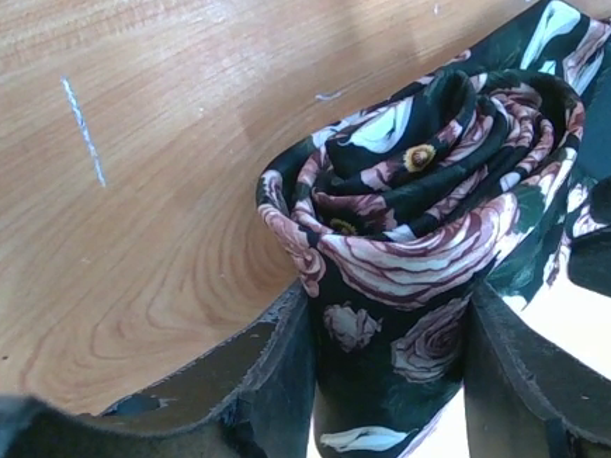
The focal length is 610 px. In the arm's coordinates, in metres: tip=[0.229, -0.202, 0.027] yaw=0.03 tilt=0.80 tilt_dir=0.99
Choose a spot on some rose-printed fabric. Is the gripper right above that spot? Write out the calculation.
Rose-printed fabric: at (424, 200)
Going straight down, the gripper lands at: (351, 261)
Gap right in the picture ≈ -0.005 m (measured in the arm's xy plane; from this camera angle, the point appears right of the landing spot)
Gap up in the picture ≈ 0.026 m
Picture right, in the arm's axes = (cos(yaw), sin(yaw)) = (cos(0.03), sin(0.03)) = (1.000, 0.030)
Picture up, in the arm's axes = (-sin(yaw), cos(yaw)) = (-0.030, 1.000)
Move = gap right × picture right + gap up × picture up = -0.005 × (1.000, 0.030) + 0.026 × (-0.030, 1.000) = (-0.006, 0.026) m
Goal = tip + move = (0.229, -0.202) + (-0.006, 0.026) = (0.223, -0.176) m
Length of the move = √((-0.006)² + 0.026²) = 0.027 m
Lined up (within 0.02 m)? 0.027 ≥ 0.02, so no
